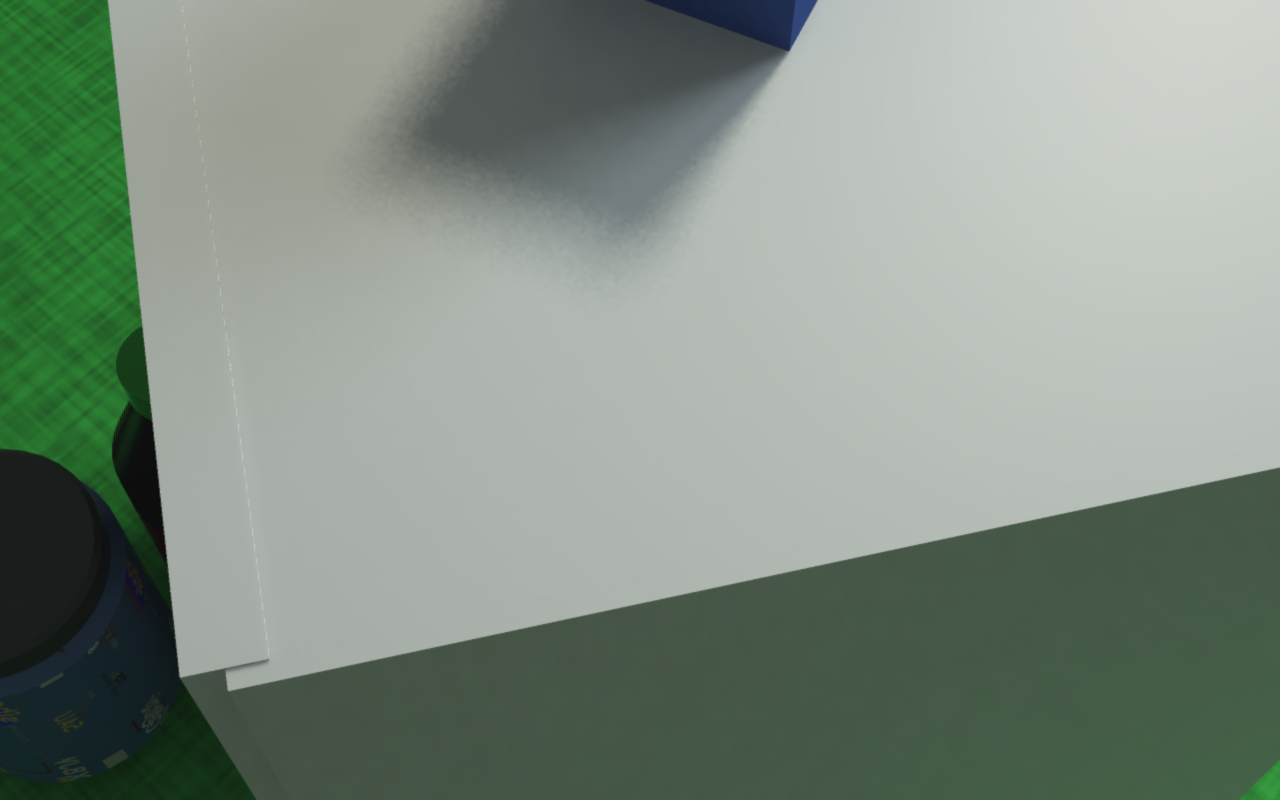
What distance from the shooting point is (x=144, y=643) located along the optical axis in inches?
23.59

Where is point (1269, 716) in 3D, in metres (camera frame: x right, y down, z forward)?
(0.148, 0.075, 0.410)

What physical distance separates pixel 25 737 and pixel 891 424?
407 millimetres

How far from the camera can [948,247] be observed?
0.974ft

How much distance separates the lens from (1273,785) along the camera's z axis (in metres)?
0.634

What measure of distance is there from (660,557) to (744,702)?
58 millimetres

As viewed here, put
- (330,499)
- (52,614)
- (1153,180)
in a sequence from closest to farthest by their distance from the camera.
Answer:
1. (330,499)
2. (1153,180)
3. (52,614)

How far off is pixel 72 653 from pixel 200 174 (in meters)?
0.301

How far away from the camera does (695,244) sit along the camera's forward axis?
0.975 feet

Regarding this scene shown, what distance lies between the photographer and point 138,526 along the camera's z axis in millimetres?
683

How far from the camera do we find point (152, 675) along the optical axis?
61.4 centimetres

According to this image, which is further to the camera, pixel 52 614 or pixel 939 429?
pixel 52 614

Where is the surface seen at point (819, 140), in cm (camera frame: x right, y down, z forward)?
(3.2, -4.6, 30.8)

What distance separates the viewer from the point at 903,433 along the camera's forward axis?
0.279 m

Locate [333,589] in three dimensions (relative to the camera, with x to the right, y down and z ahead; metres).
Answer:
(-0.047, 0.029, 0.265)

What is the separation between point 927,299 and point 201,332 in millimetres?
121

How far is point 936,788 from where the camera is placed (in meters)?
0.397

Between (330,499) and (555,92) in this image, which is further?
(555,92)

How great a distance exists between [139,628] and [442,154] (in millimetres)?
338

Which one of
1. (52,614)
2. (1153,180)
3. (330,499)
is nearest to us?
(330,499)

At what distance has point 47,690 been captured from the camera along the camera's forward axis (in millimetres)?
560

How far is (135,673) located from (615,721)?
0.339m

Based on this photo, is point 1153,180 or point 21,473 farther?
point 21,473
